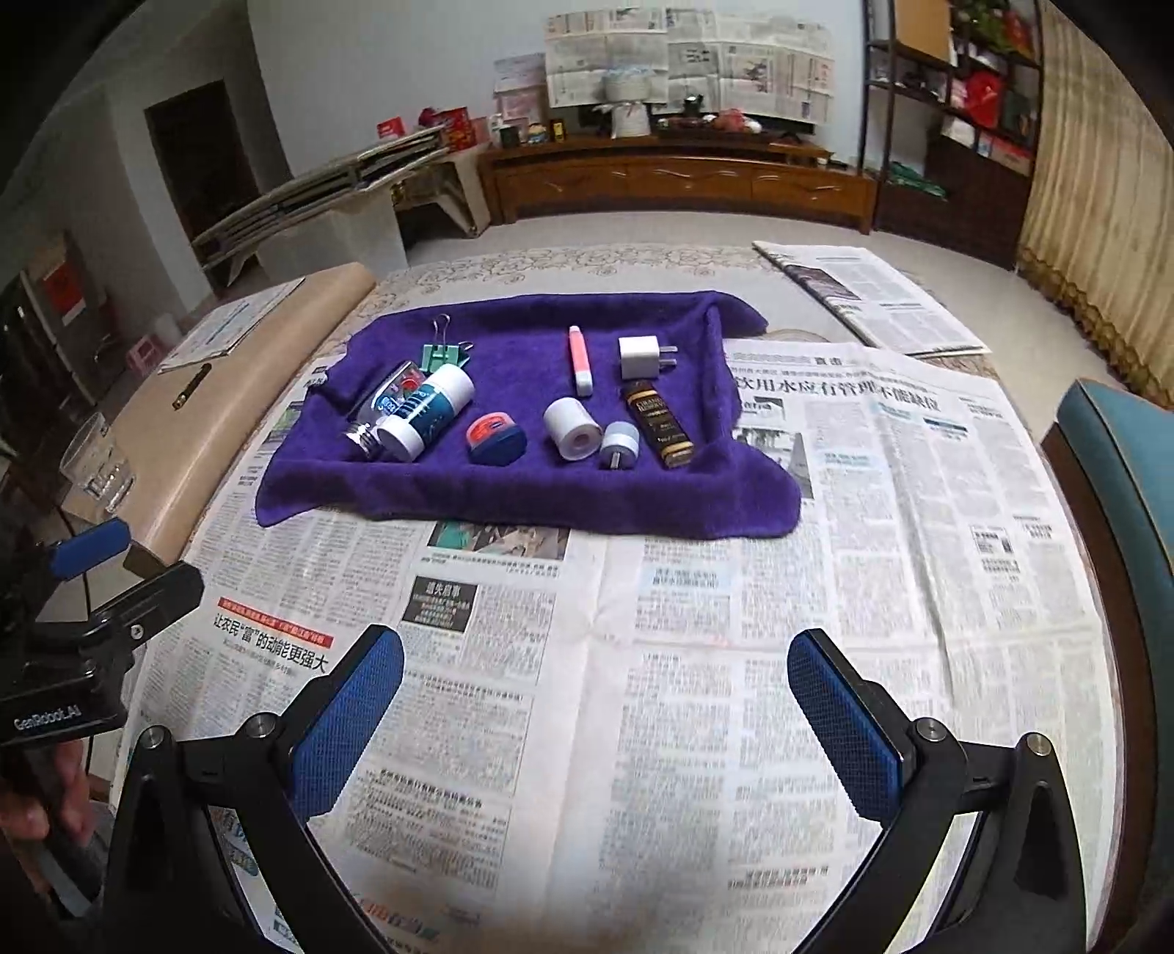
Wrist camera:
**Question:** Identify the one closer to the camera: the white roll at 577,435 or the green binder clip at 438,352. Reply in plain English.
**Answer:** Comparing the white roll at 577,435 with the green binder clip at 438,352, the nearer to the camera is the white roll.

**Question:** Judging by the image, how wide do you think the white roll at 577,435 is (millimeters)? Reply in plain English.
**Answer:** For the white roll at 577,435, the width is 27mm.

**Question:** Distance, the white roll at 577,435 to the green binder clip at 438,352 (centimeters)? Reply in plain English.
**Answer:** The direct distance between the white roll at 577,435 and the green binder clip at 438,352 works out to 17.7cm.

